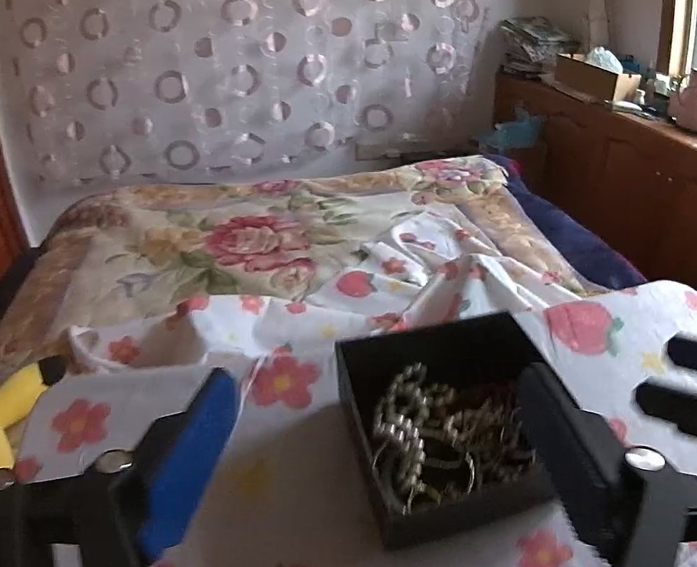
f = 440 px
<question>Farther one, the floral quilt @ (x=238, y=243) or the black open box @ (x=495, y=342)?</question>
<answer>The floral quilt.</answer>
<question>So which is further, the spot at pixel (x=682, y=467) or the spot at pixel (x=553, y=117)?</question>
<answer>The spot at pixel (x=553, y=117).</answer>
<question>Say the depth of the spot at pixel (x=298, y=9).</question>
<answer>1.6 m.</answer>
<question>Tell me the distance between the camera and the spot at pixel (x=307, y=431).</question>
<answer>0.3 m.</answer>
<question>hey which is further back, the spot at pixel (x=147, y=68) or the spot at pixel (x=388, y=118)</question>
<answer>The spot at pixel (x=388, y=118).</answer>
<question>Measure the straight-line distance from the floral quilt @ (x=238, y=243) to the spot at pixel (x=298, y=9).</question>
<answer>1.2 m.</answer>
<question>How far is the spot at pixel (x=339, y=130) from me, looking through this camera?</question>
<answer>2.0 m.</answer>
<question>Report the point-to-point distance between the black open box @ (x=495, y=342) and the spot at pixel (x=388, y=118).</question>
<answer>1.9 m.</answer>
